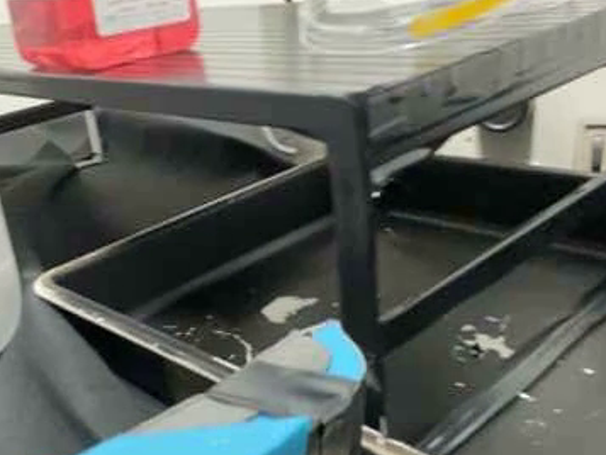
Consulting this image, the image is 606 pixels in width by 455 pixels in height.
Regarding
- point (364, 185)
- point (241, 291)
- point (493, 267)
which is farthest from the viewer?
point (241, 291)

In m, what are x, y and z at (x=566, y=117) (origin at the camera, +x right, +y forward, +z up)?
(0.187, 0.577, 0.078)

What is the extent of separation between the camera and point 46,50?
337 mm

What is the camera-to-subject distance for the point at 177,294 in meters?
0.431

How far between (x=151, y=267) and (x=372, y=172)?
8.63 inches

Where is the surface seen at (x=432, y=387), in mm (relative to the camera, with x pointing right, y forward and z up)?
(56, 335, -70)

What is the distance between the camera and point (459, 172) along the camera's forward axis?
0.492 metres

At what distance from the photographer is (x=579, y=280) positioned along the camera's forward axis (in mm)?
414

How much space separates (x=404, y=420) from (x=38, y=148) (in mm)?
564

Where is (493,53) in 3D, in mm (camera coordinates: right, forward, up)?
(62, 263, 57)

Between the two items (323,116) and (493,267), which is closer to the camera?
(323,116)

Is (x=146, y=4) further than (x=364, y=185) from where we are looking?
Yes

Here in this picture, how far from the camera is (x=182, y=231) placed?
1.399 ft

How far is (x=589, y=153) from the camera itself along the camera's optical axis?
538 mm

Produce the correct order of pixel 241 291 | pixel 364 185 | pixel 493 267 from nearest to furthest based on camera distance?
pixel 364 185 < pixel 493 267 < pixel 241 291

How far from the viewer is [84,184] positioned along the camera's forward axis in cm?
65.5

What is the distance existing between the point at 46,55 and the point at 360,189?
7.47 inches

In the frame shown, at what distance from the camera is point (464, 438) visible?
0.300 m

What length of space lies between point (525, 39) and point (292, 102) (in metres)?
0.094

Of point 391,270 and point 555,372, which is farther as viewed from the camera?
point 391,270

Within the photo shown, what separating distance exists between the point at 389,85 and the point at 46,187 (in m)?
0.497

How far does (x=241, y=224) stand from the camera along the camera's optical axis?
0.461m

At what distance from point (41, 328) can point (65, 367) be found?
0.035 m
